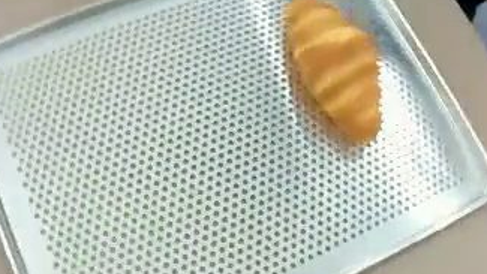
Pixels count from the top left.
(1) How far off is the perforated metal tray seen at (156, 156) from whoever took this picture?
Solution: 42.9 cm.
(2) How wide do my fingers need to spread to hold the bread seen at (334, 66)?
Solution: 7.1 cm.
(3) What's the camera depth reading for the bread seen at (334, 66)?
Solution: 42.7 cm.
